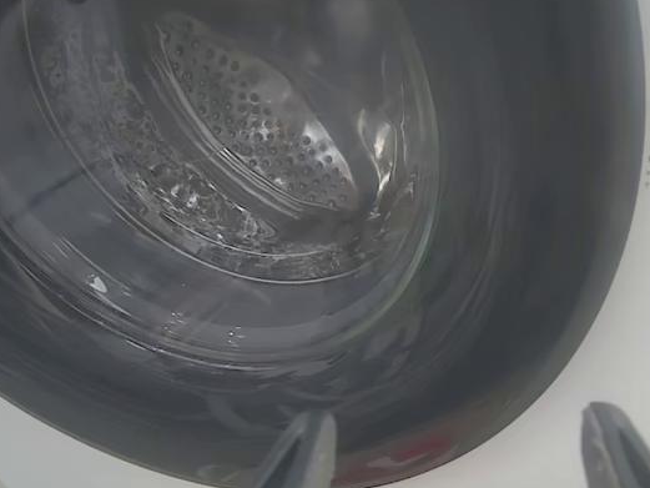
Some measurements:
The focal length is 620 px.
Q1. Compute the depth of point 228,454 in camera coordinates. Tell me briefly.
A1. The camera depth at point 228,454 is 40 cm.

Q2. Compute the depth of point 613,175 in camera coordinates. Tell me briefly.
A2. The camera depth at point 613,175 is 24 cm.

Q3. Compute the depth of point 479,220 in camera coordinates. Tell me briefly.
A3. The camera depth at point 479,220 is 29 cm.

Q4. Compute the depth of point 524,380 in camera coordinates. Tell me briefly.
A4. The camera depth at point 524,380 is 31 cm.

